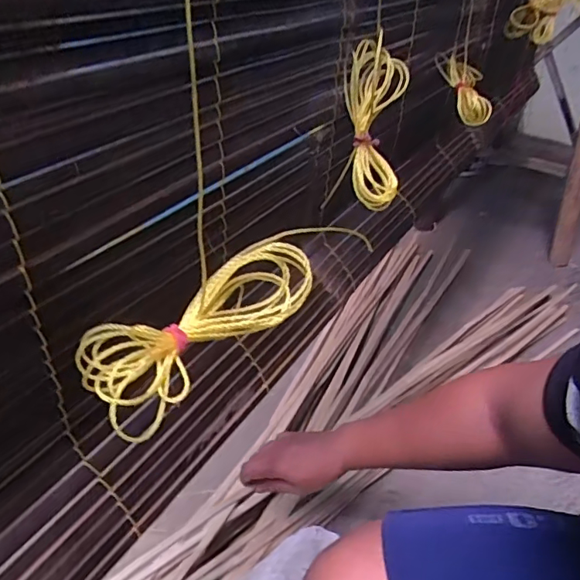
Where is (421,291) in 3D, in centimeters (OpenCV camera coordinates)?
(36.7, 0.3, 148.3)

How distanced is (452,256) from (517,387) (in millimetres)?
1148

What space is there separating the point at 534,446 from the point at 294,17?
1.346 feet

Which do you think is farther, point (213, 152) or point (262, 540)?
point (262, 540)

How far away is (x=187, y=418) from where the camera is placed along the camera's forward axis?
15.18 inches

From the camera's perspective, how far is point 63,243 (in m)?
0.258

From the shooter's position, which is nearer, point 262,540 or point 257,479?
point 257,479

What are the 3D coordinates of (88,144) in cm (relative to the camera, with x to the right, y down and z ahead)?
(-9.6, -6.9, 25.3)

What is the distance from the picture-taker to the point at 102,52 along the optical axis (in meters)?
0.241

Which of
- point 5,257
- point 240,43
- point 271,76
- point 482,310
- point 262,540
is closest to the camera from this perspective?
point 5,257

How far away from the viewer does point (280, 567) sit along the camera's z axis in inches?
27.72

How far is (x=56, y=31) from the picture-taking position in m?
0.215

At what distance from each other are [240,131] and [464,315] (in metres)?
1.253

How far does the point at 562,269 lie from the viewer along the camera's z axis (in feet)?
5.476

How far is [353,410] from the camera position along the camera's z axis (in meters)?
1.106

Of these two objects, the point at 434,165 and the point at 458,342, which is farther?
the point at 458,342

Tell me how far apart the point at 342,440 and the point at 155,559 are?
0.323 meters

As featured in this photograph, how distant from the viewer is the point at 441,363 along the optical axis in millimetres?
1152

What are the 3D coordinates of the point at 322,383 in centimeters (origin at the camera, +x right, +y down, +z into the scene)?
(7.4, 20.9, 119.2)

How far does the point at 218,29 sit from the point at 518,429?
1.349 feet

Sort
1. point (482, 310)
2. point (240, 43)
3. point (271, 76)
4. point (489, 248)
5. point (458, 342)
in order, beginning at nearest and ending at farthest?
1. point (240, 43)
2. point (271, 76)
3. point (458, 342)
4. point (482, 310)
5. point (489, 248)

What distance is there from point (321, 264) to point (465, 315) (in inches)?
41.11

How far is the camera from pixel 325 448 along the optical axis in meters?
0.680
